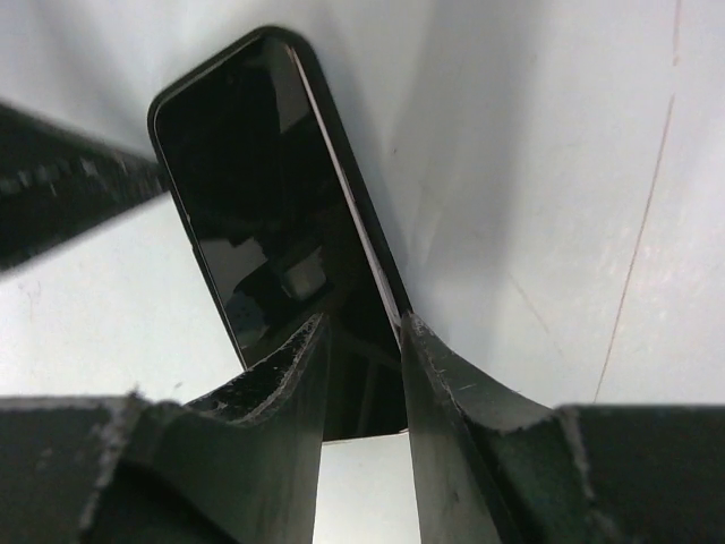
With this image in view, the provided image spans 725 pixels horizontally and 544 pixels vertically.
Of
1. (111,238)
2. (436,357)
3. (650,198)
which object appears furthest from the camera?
(111,238)

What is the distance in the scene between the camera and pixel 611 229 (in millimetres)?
134

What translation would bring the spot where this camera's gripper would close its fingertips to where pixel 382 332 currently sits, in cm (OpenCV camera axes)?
(0.6, 0.4, 1.1)

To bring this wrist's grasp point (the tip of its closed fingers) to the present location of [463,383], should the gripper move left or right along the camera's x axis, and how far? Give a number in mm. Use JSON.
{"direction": "right", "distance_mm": 20}

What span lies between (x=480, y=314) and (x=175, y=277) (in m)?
0.134

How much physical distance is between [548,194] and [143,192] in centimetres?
15.0

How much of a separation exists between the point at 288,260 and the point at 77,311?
0.139 m

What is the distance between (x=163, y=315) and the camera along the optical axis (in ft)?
0.678

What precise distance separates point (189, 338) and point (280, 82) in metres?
0.122

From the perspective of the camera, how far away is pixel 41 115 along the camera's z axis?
0.663 feet

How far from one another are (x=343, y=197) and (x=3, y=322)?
231mm

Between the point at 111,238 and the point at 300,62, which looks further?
the point at 111,238

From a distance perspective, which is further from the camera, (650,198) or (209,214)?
(209,214)

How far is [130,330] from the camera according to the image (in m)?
0.218

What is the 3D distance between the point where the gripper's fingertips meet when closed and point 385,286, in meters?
0.018

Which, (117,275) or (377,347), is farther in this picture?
(117,275)

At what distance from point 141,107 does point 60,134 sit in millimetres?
39

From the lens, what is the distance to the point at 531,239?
143 millimetres

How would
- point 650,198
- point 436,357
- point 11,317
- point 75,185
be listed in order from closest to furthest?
point 436,357, point 650,198, point 75,185, point 11,317

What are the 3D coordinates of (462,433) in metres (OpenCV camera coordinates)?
(0.012, 0.020, 0.055)

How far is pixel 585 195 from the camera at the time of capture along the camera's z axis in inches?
5.27

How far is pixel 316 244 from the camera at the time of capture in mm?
160

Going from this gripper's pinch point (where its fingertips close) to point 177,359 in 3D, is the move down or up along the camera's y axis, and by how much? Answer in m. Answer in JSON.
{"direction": "down", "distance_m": 0.024}

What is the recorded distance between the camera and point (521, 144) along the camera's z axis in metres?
0.137

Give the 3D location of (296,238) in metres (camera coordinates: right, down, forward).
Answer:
(-0.026, -0.013, 0.162)

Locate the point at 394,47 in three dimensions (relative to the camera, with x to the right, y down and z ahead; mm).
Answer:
(9, -74, 142)

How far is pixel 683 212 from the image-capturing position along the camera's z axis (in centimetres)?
12.6
